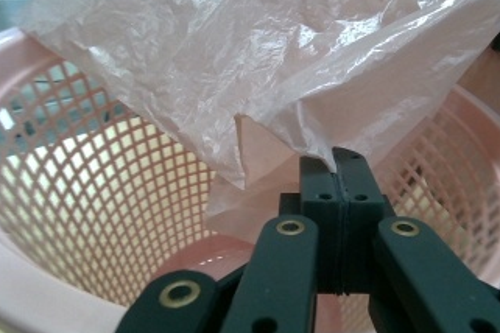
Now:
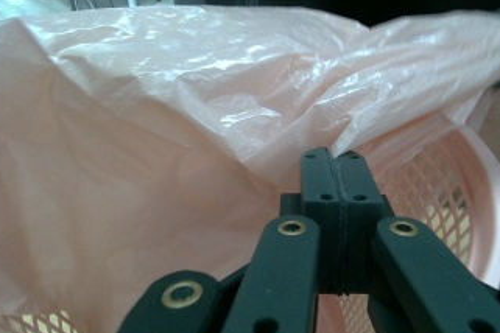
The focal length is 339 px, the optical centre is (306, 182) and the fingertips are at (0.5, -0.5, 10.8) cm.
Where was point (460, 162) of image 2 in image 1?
[475, 130]
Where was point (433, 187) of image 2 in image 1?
[447, 158]
